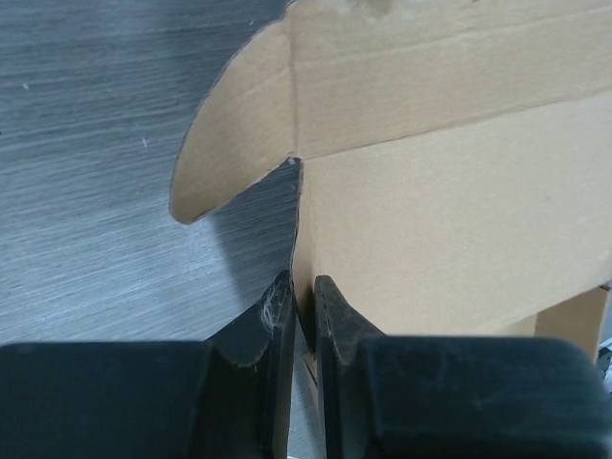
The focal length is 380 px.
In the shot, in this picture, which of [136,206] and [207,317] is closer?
[136,206]

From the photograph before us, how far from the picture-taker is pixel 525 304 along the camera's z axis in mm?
293

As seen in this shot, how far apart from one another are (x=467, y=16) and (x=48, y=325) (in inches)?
10.94

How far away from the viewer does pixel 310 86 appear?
174 mm

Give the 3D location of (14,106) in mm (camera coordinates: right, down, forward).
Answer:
(-136, -57, 175)

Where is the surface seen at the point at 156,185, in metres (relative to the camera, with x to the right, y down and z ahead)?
(-0.085, -0.025, 0.215)

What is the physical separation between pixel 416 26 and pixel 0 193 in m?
0.216

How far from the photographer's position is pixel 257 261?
26.1 centimetres

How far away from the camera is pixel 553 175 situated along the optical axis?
25.0 centimetres

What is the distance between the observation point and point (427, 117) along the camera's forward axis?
0.201 metres

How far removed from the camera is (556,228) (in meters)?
0.271

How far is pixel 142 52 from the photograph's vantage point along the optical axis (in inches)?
7.47

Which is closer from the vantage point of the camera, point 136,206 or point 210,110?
point 210,110

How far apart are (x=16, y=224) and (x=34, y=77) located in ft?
0.241

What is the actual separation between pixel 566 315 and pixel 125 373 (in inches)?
15.94

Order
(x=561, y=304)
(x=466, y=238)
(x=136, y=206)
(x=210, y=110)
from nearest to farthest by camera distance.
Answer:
(x=210, y=110) < (x=136, y=206) < (x=466, y=238) < (x=561, y=304)

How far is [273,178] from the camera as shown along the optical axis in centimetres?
24.5

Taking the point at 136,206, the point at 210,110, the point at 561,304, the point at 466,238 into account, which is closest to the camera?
the point at 210,110

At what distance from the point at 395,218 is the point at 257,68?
0.361 ft

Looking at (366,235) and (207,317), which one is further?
(207,317)

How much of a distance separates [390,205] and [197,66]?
0.129 m

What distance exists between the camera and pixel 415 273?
23.3cm

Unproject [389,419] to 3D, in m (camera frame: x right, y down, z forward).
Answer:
(0.008, 0.017, 0.034)
